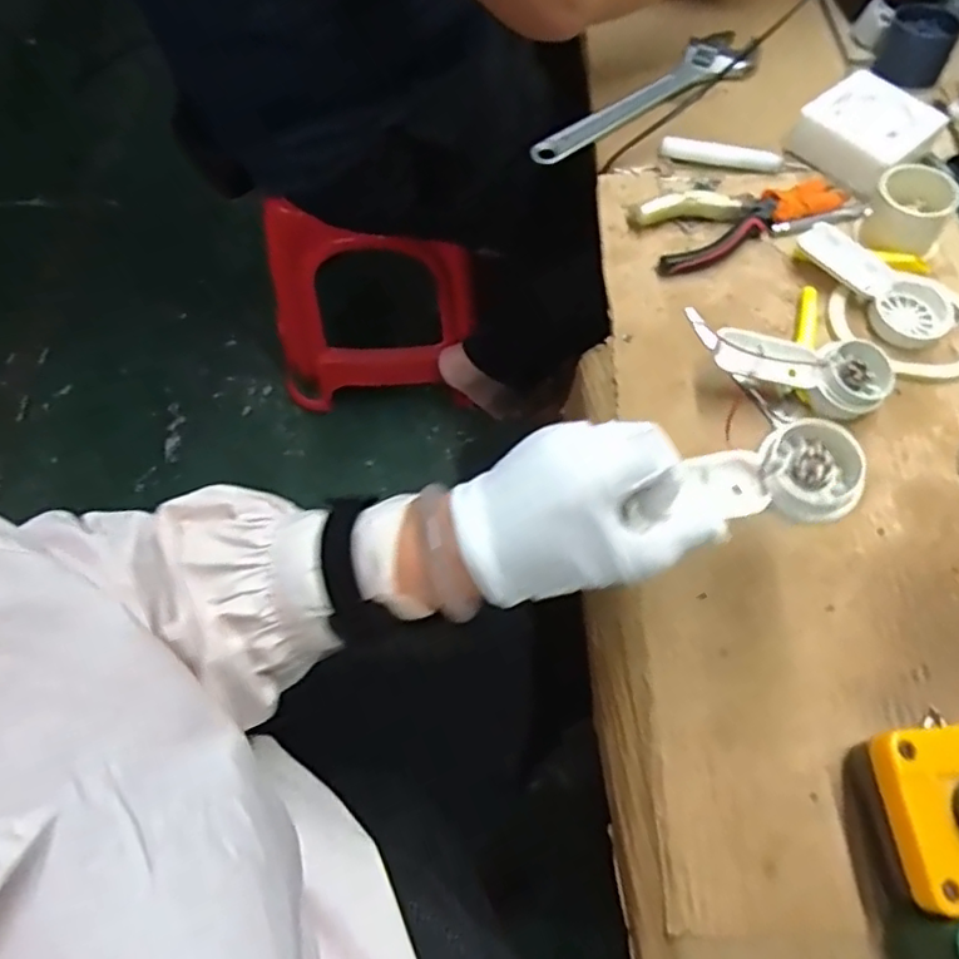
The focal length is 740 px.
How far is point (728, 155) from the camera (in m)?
0.578
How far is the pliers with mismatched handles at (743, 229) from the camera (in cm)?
55.4
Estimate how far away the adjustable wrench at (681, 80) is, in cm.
63.4
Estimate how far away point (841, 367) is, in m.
0.451
